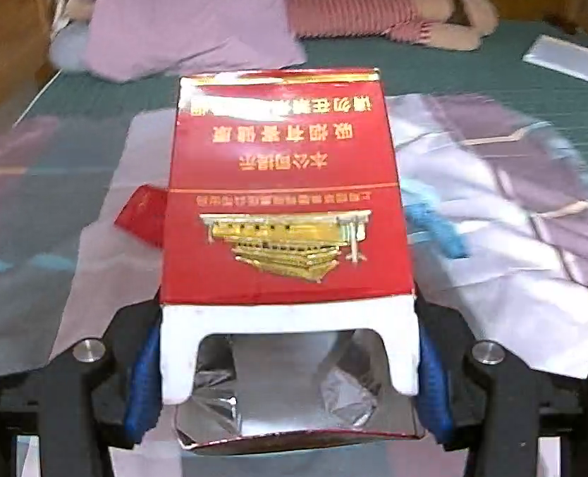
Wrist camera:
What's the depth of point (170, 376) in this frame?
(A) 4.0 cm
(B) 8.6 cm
(B)
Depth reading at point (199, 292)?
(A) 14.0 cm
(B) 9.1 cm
(B)
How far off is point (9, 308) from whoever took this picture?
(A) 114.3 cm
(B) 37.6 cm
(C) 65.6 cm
(B)
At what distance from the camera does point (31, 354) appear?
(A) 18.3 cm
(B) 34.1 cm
(B)
